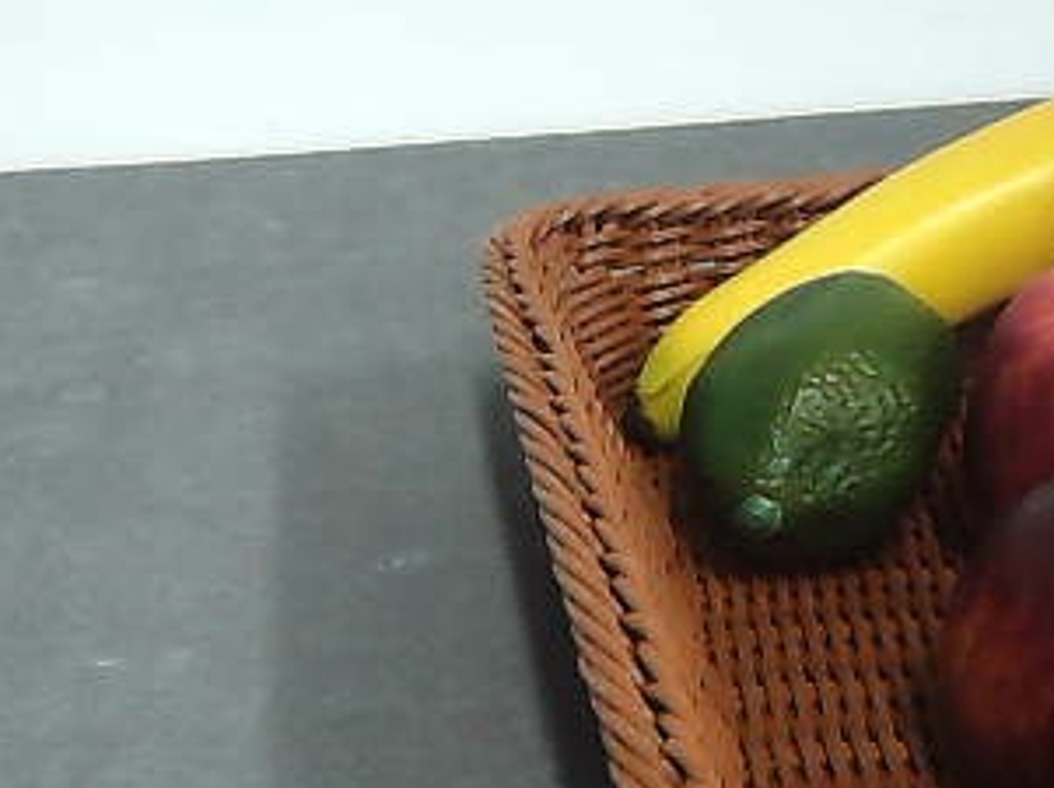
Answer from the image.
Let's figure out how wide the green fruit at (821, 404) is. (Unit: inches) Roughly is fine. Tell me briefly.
The green fruit at (821, 404) is roughly 2 inches across.
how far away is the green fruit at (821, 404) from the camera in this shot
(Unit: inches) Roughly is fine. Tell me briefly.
From the viewpoint of this photo, the green fruit at (821, 404) is 13 inches away.
